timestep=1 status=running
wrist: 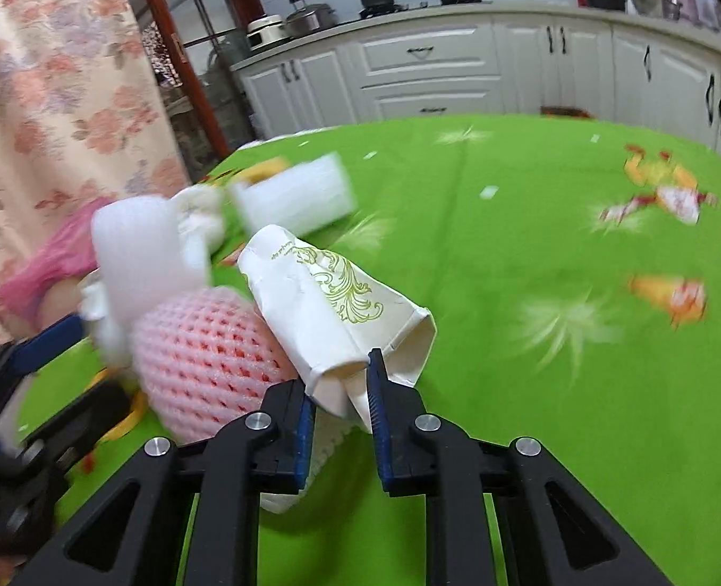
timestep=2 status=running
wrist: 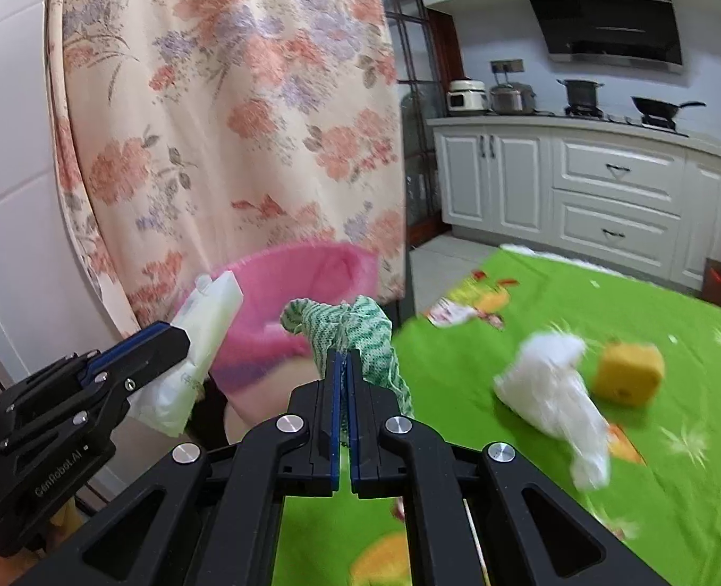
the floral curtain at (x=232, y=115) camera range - 45 cm
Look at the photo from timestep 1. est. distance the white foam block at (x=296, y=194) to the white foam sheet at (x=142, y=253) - 11 cm
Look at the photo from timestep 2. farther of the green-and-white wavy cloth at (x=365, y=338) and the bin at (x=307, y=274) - The bin
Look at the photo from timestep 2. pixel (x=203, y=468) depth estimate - 6 cm
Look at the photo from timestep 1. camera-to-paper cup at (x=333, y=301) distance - 12 cm
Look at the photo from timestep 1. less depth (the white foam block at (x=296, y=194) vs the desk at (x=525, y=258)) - The desk
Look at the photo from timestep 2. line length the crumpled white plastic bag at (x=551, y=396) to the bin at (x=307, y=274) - 38 cm
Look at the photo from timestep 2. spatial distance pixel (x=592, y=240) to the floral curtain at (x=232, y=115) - 169 cm
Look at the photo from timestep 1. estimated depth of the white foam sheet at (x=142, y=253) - 15 cm
